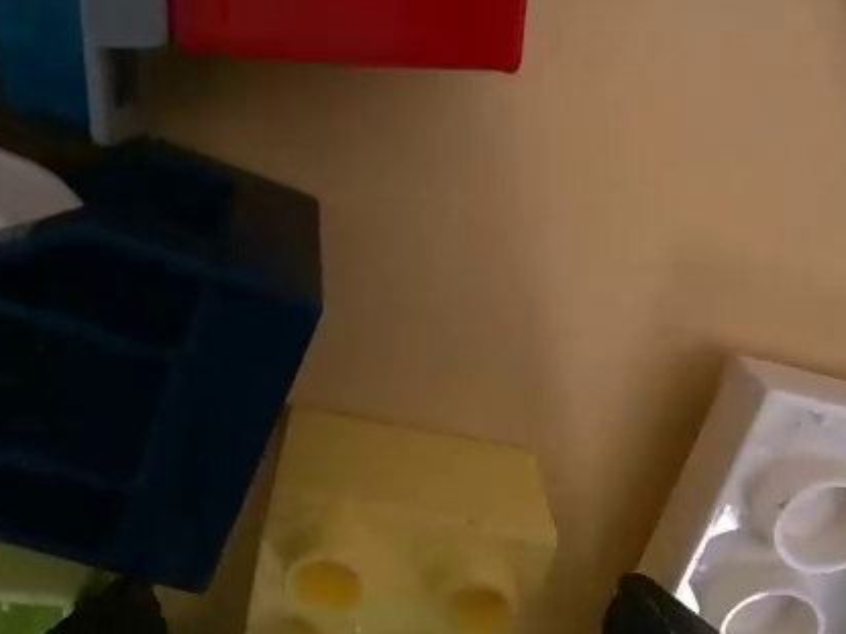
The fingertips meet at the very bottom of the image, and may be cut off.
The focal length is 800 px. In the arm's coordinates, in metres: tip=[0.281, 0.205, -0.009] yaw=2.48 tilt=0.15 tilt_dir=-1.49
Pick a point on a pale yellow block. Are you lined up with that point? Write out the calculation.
Pale yellow block: at (392, 592)
Where the gripper would land: (382, 620)
Offset right in the image ≈ 0.001 m
Offset up in the image ≈ 0.006 m
Image right, in the arm's axes = (cos(yaw), sin(yaw)) = (cos(2.48), sin(2.48)) = (-0.789, 0.614)
Image up, in the arm's axes = (-sin(yaw), cos(yaw)) = (-0.614, -0.789)
Move = offset right × image right + offset up × image up = 0.001 × (-0.789, 0.614) + 0.006 × (-0.614, -0.789) = (-0.004, -0.004) m
Goal = tip + move = (0.281, 0.205) + (-0.004, -0.004) = (0.277, 0.201) m
Distance to move = √((-0.004)² + (-0.004)²) = 0.006 m
Lined up (within 0.02 m)? 0.006 < 0.02, so yes
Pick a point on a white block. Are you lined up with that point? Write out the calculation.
White block: at (789, 549)
Where the gripper would land: (382, 620)
Offset right in the image ≈ 0.051 m
Offset up in the image ≈ 0.005 m
Image right, in the arm's axes = (cos(yaw), sin(yaw)) = (cos(2.48), sin(2.48)) = (-0.789, 0.614)
Image up, in the arm's axes = (-sin(yaw), cos(yaw)) = (-0.614, -0.789)
Move = offset right × image right + offset up × image up = 0.051 × (-0.789, 0.614) + 0.005 × (-0.614, -0.789) = (-0.043, 0.027) m
Goal = tip + move = (0.281, 0.205) + (-0.043, 0.027) = (0.238, 0.232) m
Distance to move = √((-0.043)² + 0.027²) = 0.051 m
Lined up (within 0.02 m)? 0.051 ≥ 0.02, so no
